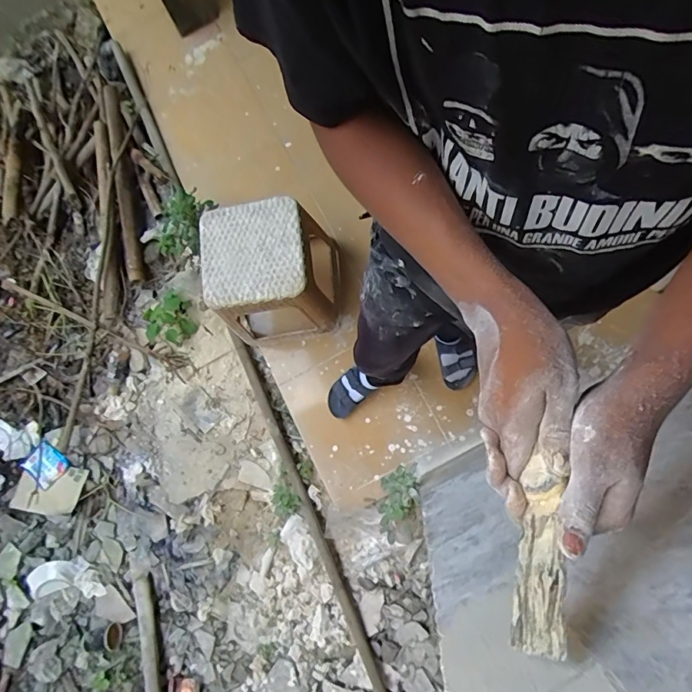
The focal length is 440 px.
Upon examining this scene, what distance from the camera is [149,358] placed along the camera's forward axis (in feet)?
4.82

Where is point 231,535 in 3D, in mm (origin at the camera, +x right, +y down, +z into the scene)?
(-360, 598, 1400)

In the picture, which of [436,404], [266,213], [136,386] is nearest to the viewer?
[266,213]

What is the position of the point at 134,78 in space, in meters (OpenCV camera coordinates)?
(-0.792, -0.999, 1.658)

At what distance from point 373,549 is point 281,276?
845 millimetres

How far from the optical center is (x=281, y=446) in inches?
54.07

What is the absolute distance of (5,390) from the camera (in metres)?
1.43

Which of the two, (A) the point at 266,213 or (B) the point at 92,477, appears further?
(B) the point at 92,477

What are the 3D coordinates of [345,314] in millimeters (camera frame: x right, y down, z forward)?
(-1, -99, 1414)

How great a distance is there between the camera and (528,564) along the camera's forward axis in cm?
27.5

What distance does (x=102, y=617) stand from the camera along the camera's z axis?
135.5 centimetres

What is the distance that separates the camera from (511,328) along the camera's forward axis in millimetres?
313

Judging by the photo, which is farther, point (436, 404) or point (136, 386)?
point (136, 386)

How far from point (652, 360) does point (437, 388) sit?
1054 mm

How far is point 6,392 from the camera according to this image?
1.43 m

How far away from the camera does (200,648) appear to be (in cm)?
135.5

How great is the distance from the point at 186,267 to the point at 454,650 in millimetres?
1444

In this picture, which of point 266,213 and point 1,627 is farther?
point 1,627

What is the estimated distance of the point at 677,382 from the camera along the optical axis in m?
0.28

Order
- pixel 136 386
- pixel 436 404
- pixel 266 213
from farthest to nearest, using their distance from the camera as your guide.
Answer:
pixel 136 386 > pixel 436 404 > pixel 266 213

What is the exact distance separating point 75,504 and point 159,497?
0.27 meters

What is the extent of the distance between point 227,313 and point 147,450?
23.26 inches

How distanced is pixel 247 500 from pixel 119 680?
0.64 metres
